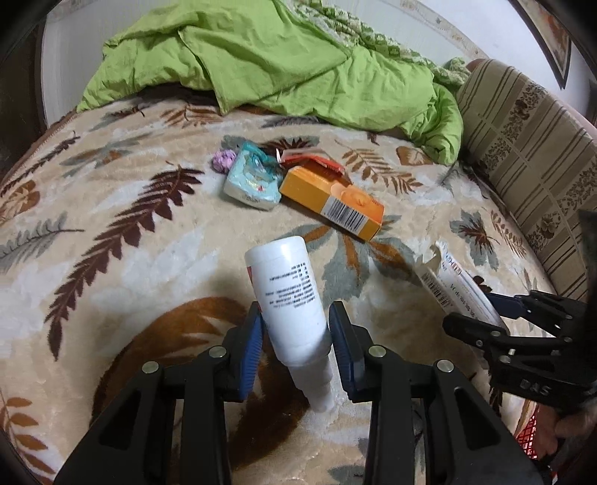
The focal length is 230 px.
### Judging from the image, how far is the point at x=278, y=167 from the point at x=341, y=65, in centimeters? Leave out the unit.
42.8

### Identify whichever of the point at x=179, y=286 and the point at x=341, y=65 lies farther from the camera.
point at x=341, y=65

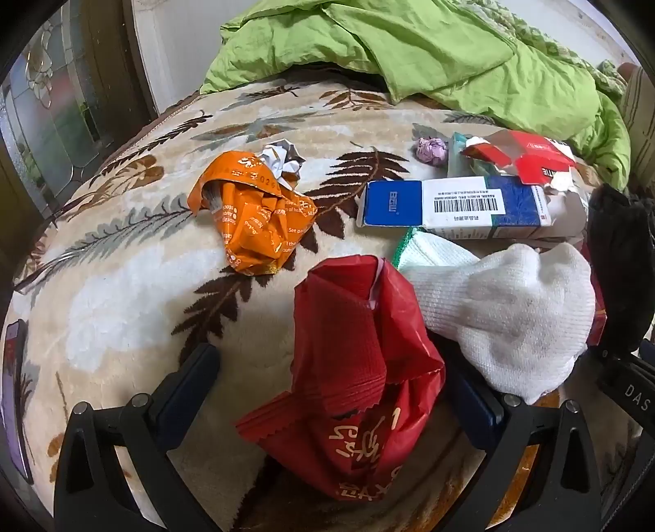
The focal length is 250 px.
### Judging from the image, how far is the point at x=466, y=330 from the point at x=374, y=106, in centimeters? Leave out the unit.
35.5

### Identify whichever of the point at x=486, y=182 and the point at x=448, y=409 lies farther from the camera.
point at x=486, y=182

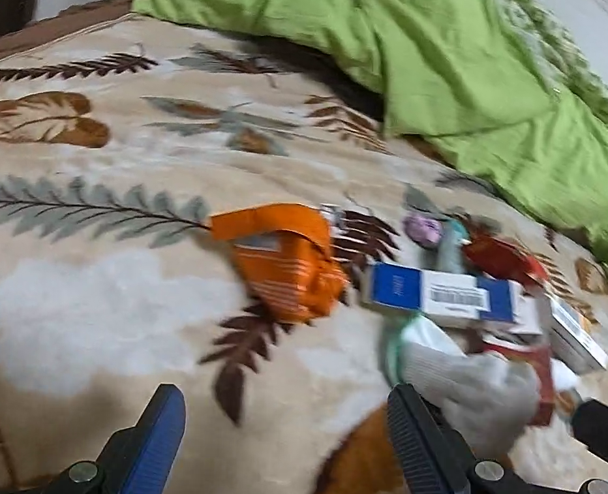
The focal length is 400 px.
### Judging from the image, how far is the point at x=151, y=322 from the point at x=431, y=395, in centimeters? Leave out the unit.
15.3

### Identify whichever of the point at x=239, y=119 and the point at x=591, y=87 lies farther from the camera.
point at x=591, y=87

